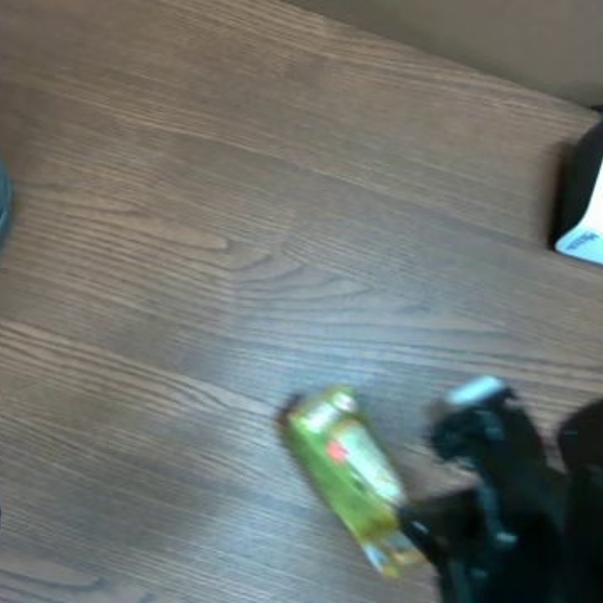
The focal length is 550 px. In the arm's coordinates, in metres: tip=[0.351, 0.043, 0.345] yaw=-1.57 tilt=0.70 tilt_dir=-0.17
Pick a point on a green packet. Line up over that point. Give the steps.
Green packet: at (330, 441)
Where the gripper would land: (209, 447)
Error right in the picture ≈ 0.088 m
Error up in the picture ≈ 0.006 m
Picture right, in the arm's axes = (cos(yaw), sin(yaw)) = (cos(-1.57), sin(-1.57)) = (0.001, -1.000)
Picture up, in the arm's axes = (-sin(yaw), cos(yaw)) = (1.000, 0.001)
Move = error right × picture right + error up × picture up = 0.088 × (0.001, -1.000) + 0.006 × (1.000, 0.001) = (0.006, -0.088) m
Target = tip + move = (0.351, 0.043) + (0.006, -0.088) = (0.357, -0.045) m
Length of the move = √(0.006² + (-0.088)²) = 0.088 m
Lined up before the move (within 0.02 m)? 0.088 ≥ 0.02, so no
